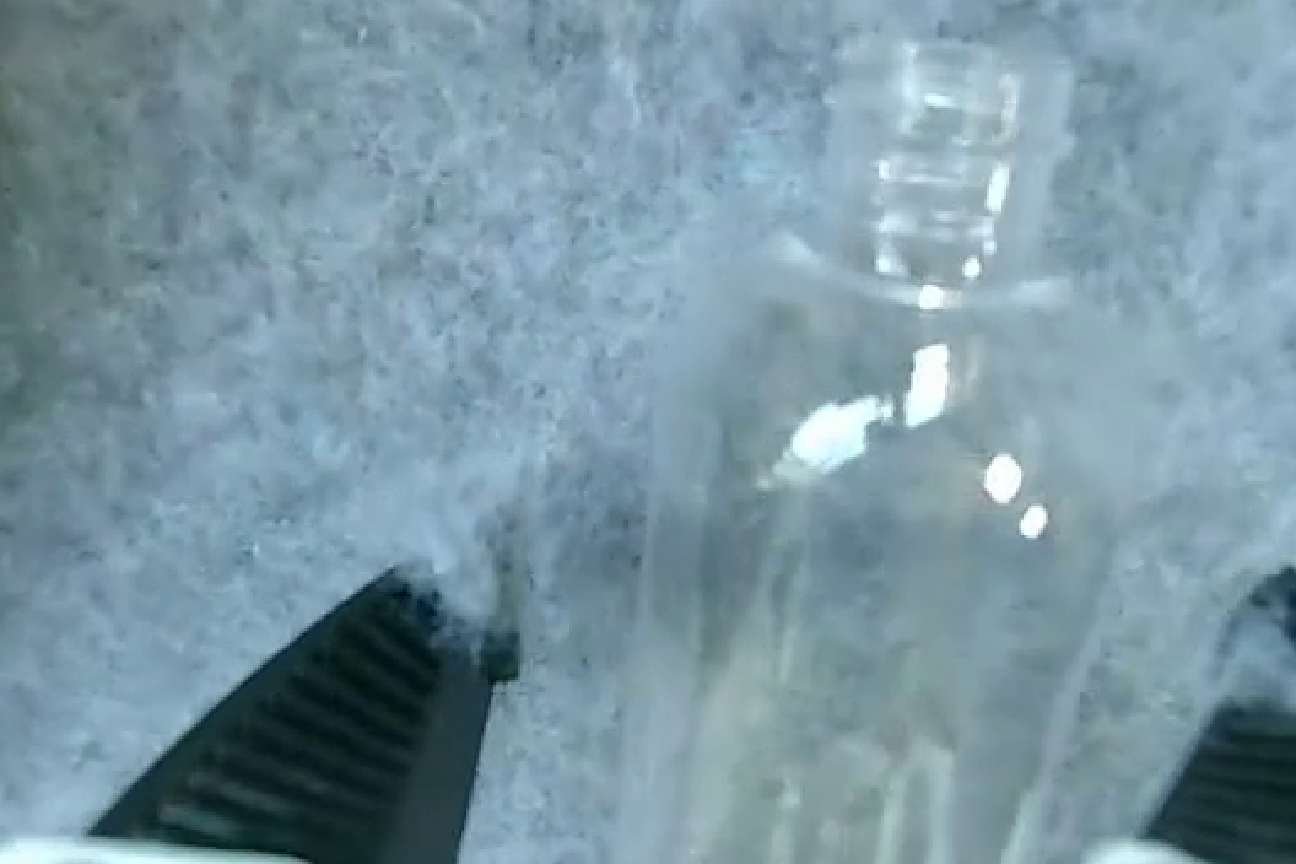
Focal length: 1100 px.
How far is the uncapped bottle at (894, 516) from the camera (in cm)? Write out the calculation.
Real span ≈ 5.3 cm
Endpoints: (652, 490), (1116, 541)
Span in the image = sqrt((1116 - 652)^2 + (541 - 490)^2) = 467 px
Depth = focal length * real span / span in the image = 1100 * 5.3 / 467 = 12.5 cm
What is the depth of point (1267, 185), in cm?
10.8
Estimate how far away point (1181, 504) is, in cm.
12.3
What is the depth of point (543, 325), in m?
0.119
